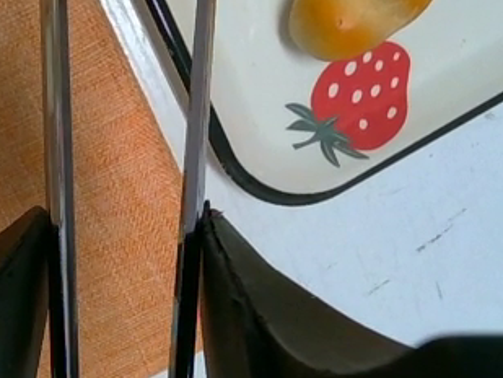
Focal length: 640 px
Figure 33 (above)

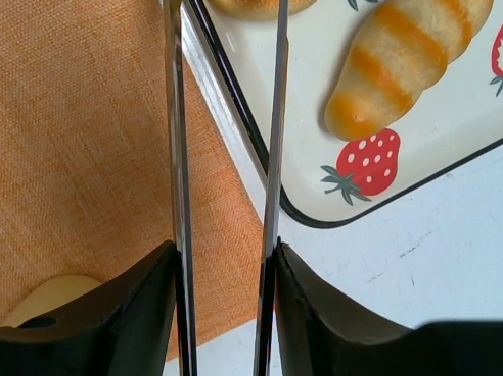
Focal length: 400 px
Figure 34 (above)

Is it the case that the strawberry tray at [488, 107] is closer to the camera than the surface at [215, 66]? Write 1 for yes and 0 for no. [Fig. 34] 0
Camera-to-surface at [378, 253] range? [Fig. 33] That's 33.5 cm.
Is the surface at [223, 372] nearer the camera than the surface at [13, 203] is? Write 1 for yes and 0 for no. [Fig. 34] 0
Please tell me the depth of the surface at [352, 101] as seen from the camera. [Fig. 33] Approximately 29.3 cm.
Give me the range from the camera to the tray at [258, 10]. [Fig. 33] Around 26.1 cm.
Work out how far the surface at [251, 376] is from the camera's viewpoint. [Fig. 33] I'd say 7.5 cm.
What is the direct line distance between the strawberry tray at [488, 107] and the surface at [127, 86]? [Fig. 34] Estimated: 25.6 cm.
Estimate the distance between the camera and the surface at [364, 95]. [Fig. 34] 24.3 cm.
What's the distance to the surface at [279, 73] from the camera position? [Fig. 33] Its depth is about 27.4 cm.
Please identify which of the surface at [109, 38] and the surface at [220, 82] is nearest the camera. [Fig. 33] It's the surface at [109, 38].
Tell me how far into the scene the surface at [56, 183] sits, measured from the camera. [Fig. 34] 23.5 cm.
